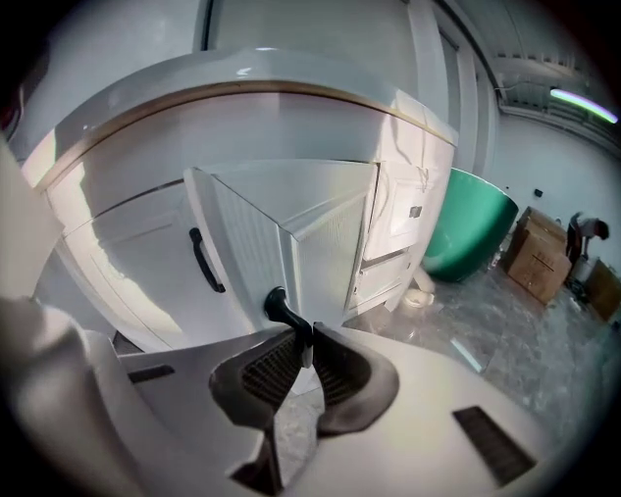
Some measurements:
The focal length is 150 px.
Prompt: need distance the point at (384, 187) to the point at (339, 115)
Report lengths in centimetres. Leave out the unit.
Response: 15.4

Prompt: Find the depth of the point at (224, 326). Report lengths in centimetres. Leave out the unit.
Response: 27.1

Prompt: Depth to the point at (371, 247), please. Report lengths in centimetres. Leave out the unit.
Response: 33.0

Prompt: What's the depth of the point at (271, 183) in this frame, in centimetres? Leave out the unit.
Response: 17.0

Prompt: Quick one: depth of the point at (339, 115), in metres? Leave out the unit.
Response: 0.162

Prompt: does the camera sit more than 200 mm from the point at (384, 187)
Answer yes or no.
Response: Yes

